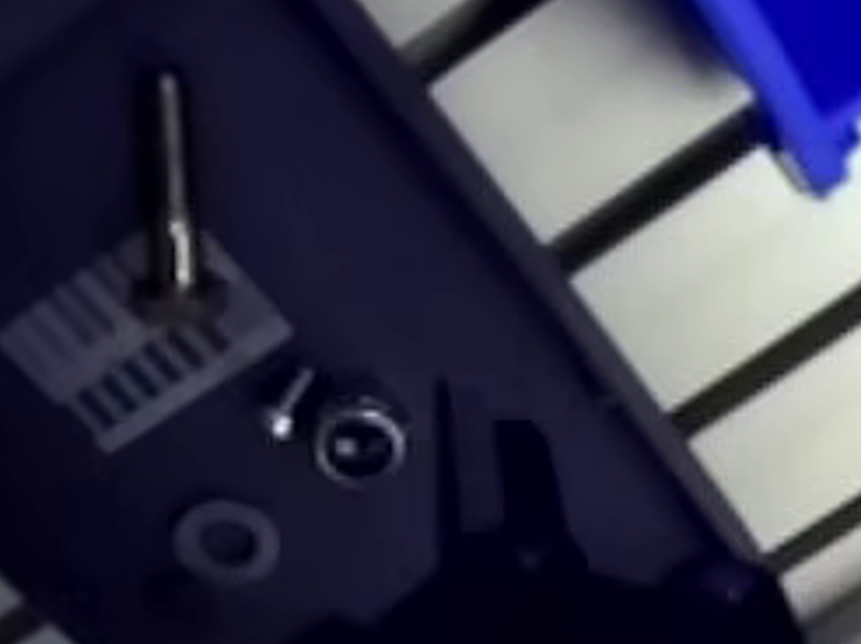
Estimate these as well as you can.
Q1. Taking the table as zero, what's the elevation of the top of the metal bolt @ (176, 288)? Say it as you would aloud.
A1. Two centimetres

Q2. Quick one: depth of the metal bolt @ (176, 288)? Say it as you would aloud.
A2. Twenty-five centimetres

